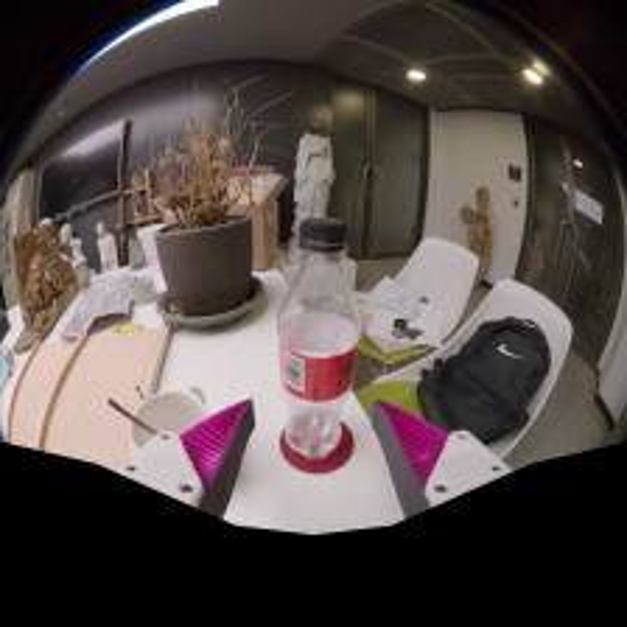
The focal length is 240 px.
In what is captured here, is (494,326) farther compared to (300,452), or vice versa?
(494,326)

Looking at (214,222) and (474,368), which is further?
(474,368)

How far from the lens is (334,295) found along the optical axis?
0.144 metres

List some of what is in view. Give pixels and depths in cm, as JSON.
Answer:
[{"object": "white table", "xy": [267, 379], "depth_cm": 36.2}, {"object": "dark pot", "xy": [205, 267], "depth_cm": 42.3}, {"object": "bottle", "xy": [320, 342], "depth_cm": 14.4}, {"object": "black backpack", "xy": [496, 373], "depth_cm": 50.5}, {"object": "white cup", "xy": [169, 415], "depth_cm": 21.8}]

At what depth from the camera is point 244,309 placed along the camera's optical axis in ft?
1.579

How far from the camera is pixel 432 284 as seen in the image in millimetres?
1081

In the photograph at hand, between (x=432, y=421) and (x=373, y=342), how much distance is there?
392 millimetres

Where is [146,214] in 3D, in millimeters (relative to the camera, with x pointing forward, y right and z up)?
(1888, -1707, 995)

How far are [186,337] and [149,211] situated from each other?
2.288 m

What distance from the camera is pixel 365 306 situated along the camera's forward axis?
3.789 feet

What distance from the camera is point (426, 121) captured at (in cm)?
256.0

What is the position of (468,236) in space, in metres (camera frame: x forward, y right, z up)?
(2.692, 2.065, 1.015)

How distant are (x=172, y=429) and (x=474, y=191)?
3700mm

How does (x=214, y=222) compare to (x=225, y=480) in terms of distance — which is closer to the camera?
(x=225, y=480)

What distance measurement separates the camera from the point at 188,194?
419 millimetres

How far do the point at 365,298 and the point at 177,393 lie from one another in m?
1.106

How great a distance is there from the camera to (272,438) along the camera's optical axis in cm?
27.0

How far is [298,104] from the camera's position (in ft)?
6.421
